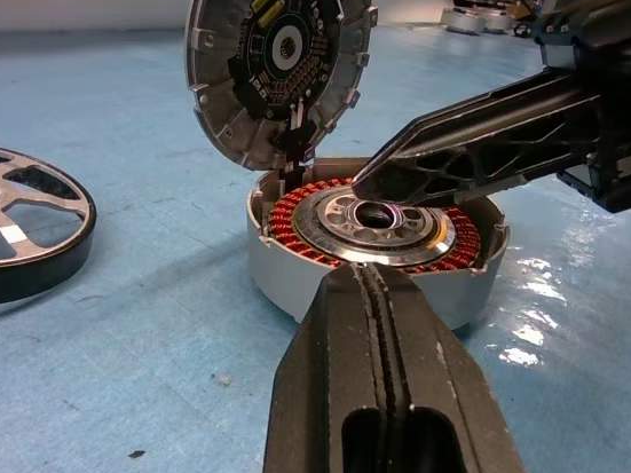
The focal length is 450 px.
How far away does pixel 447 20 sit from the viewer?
1013mm

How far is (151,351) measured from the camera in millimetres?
138

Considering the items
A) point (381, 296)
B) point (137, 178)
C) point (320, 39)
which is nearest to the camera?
point (381, 296)

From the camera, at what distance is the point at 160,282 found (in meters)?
0.168

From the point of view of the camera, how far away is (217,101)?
15.0 cm

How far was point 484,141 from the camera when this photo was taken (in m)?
0.131

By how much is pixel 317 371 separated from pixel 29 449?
0.284ft

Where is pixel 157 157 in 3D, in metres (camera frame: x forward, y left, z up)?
(0.264, 0.092, 0.046)

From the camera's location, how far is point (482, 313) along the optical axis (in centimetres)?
16.6

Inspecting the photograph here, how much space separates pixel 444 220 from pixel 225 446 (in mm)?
105

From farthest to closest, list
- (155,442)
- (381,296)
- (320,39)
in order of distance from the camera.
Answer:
(320,39)
(155,442)
(381,296)

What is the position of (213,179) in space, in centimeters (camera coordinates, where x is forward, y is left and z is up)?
(24.5, 5.5, 3.1)

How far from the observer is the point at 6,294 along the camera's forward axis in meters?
0.145

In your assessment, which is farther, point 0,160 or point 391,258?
point 0,160

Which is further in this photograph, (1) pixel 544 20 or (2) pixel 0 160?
(2) pixel 0 160

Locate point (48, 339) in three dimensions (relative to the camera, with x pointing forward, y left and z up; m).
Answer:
(0.139, 0.082, -0.032)

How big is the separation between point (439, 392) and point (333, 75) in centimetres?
15.3

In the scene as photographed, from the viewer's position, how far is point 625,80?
0.386 feet

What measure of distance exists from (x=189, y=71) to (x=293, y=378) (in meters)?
0.108

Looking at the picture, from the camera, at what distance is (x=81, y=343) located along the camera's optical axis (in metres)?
0.139

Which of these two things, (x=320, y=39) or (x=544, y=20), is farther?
(x=320, y=39)

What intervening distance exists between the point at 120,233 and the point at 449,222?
0.135 metres

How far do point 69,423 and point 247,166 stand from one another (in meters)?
0.102
